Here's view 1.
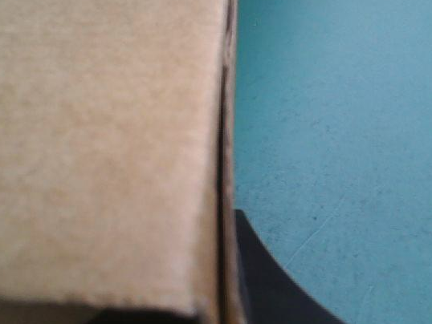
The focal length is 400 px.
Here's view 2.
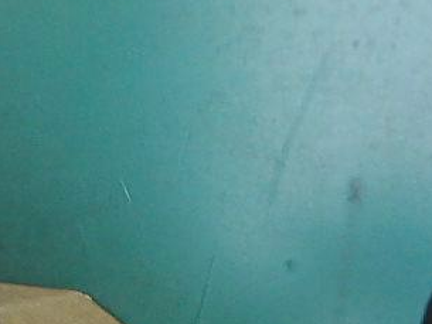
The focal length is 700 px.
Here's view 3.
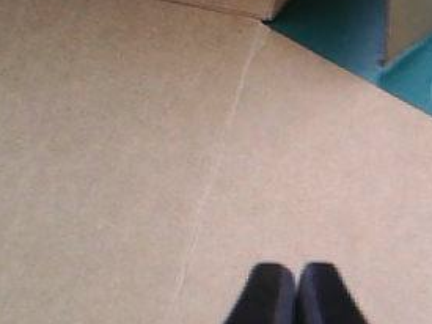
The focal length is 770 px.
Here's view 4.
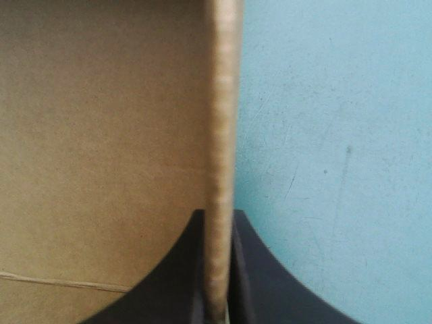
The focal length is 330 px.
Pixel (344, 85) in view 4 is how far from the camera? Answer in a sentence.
Its depth is about 16.0 inches.
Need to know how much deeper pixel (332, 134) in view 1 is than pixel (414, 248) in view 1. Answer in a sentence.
Pixel (332, 134) in view 1 sits 1.5 inches further back.
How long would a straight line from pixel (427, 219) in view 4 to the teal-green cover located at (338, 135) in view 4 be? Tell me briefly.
Estimated: 5.0 inches.
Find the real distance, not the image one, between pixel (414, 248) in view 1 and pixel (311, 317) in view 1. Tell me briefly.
Somewhere around 7.9 inches.
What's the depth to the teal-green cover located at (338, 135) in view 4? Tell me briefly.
Somewhere near 15.5 inches.
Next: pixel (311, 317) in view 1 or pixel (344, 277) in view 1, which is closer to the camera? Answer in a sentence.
The nearer one is pixel (311, 317) in view 1.
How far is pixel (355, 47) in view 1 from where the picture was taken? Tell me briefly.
Close to 12.5 inches.
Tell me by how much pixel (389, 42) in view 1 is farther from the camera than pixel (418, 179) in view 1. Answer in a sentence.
I'd say 2.2 inches.
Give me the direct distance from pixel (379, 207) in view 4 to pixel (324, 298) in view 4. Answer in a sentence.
The distance is about 4.5 inches.
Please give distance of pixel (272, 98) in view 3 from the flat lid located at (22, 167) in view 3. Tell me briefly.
approx 3.6 inches
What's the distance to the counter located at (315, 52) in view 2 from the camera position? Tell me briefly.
10.9 inches or so.
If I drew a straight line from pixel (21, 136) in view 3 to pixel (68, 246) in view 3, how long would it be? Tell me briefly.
Best guess: 1.8 inches.
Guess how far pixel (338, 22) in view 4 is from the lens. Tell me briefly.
Depth: 16.8 inches.
